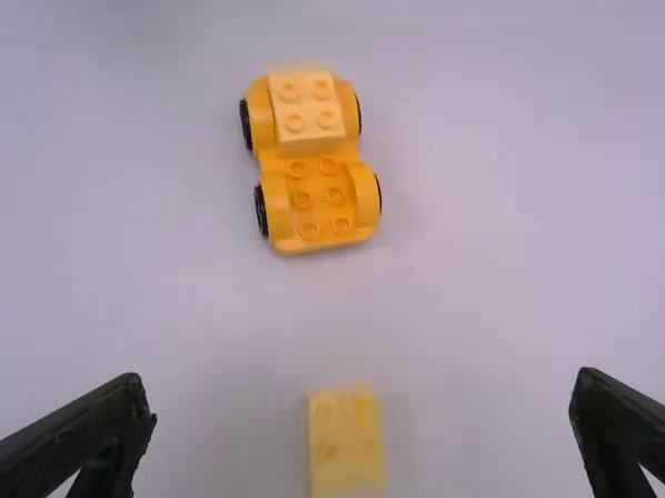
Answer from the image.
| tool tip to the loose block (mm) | 110 |
